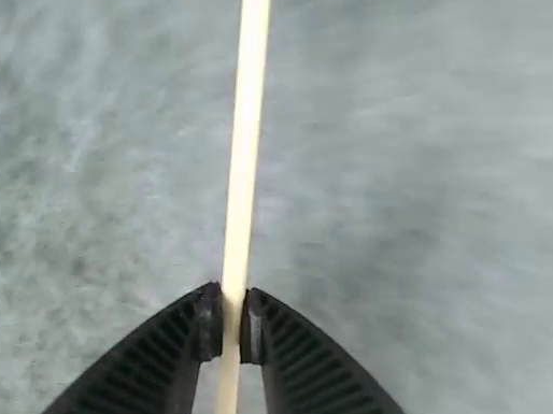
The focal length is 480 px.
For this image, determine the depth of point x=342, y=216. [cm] That's 21.7 centimeters.
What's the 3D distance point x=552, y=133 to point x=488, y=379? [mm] Around 135 millimeters.
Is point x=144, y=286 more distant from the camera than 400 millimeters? No.
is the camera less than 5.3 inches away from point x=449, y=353 No.
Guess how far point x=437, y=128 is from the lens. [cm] 21.7 centimeters, roughly.
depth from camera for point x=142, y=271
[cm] Estimated at 20.0 centimeters.
